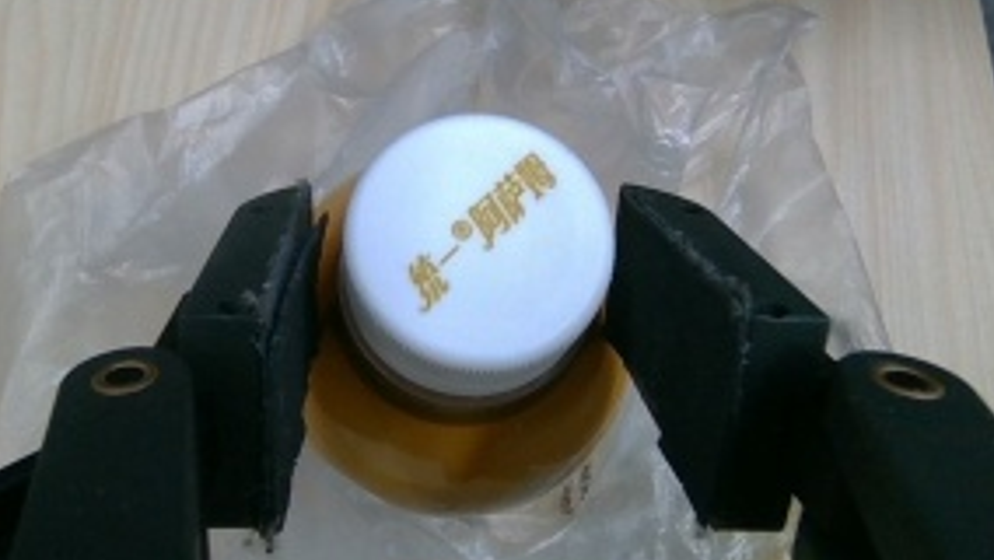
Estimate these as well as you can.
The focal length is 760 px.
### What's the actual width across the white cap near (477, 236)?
Approximately 1.1 inches.

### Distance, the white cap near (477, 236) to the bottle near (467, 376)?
Approximately 0.6 inches.

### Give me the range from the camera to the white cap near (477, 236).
Approximately 3.2 inches.

